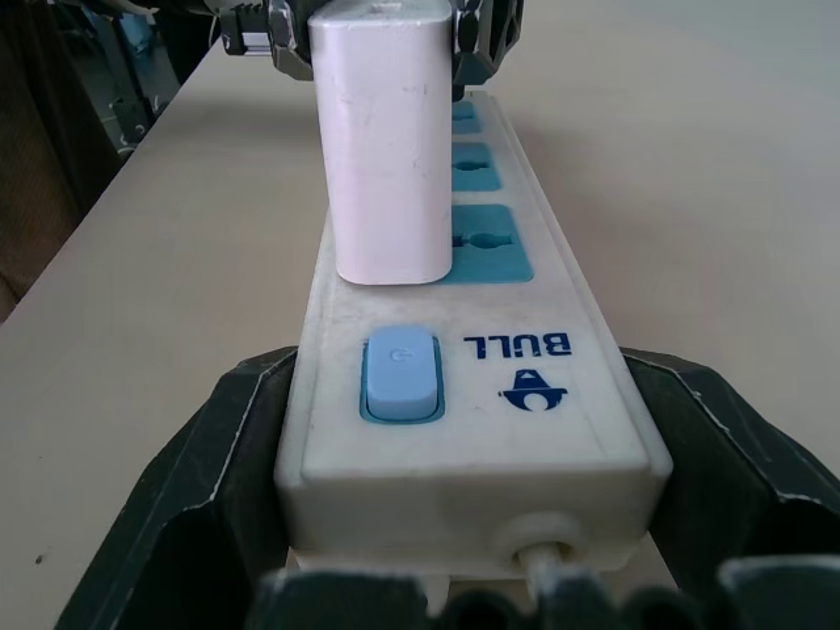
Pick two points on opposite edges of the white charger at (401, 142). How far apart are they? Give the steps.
Actual size: about 2.2 cm
Edges: (322, 142), (450, 142)
Size in pixels = 450 - 322 = 128 px
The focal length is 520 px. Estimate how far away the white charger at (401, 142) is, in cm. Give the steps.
Depth = focal length * actual size / size in pixels = 520 * 2.2 / 128 = 8.9 cm
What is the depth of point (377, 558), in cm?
7.7
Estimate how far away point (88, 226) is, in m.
0.207
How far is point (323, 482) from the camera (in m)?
0.068
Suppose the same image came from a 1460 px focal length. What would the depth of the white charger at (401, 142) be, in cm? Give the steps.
Depth = focal length * actual size / size in pixels = 1460 * 2.2 / 128 = 25.1 cm
